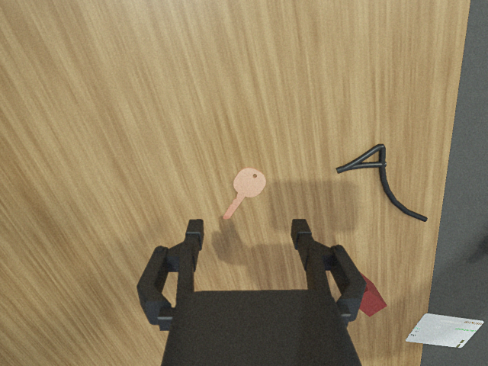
the spot at <293, 259> lateral position vs fingertips	right: 5.2 centimeters
the block vert. offset from the gripper axis, wrist cam	down: 11.5 centimeters
closest to fingertips between the spot at <49, 283> and the card	the spot at <49, 283>
pre-approach fingertip alignment for the spot at <132, 91>	left: 8.8 centimeters and up: 8.6 centimeters
the block camera depth	27.1 centimeters
Fingers up or down in cam image for the spot at <293, 259>	down
the key range from camera	24.2 centimeters
